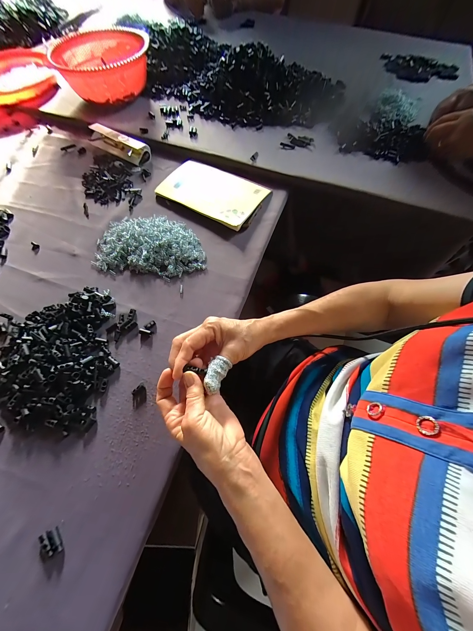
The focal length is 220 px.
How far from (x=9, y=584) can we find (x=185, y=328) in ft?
1.108

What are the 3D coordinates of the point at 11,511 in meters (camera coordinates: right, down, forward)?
(-0.271, 0.237, 0.268)

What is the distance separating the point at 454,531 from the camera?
5.23 inches

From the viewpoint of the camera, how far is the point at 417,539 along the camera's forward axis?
0.139 m

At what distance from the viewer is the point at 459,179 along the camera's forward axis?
0.442m

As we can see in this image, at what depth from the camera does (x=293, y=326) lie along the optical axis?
0.309 meters

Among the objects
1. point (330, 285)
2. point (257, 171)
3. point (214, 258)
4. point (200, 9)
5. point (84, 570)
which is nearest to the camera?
point (84, 570)

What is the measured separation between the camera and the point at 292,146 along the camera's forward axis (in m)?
0.530

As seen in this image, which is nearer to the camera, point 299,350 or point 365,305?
point 365,305

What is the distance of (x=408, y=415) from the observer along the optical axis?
19.2 centimetres

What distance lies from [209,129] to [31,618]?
85.2 cm

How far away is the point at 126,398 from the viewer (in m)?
0.315

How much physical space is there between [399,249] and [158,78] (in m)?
0.797

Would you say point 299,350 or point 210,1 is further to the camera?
point 210,1

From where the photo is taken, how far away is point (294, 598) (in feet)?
0.642

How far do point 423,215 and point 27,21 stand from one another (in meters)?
1.371

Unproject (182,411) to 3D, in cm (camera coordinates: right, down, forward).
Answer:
(-6.3, 11.1, 25.8)

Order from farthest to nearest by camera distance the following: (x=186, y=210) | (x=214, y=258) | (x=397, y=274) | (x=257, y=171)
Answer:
(x=397, y=274) → (x=257, y=171) → (x=186, y=210) → (x=214, y=258)

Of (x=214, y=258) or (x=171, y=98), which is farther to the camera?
(x=171, y=98)

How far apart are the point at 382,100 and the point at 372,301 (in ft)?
2.192

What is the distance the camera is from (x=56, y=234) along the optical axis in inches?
17.28

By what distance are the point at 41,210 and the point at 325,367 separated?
638mm

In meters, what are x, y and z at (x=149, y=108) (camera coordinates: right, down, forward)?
(-0.234, -0.554, 0.595)
